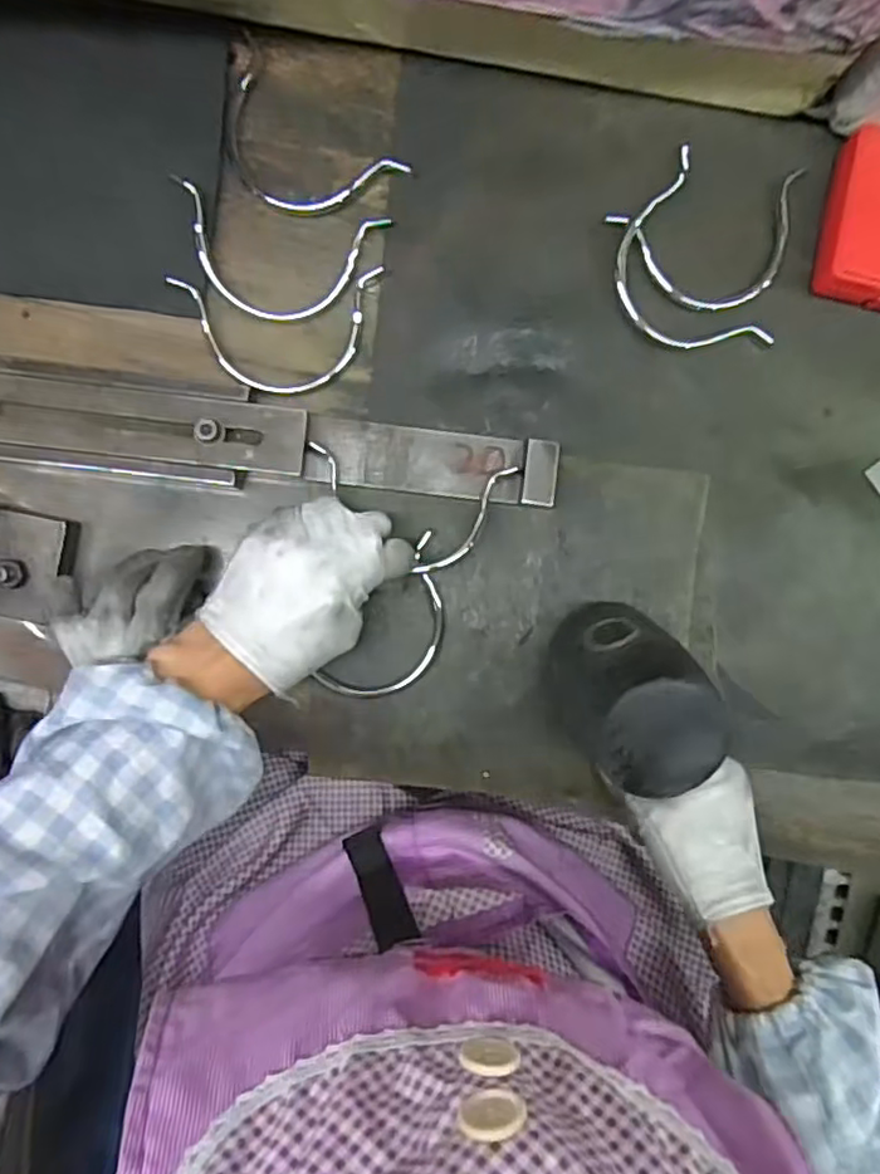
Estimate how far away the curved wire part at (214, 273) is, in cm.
44.4
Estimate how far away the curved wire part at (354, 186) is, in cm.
43.7
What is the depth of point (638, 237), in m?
0.43
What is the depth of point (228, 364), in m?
0.44
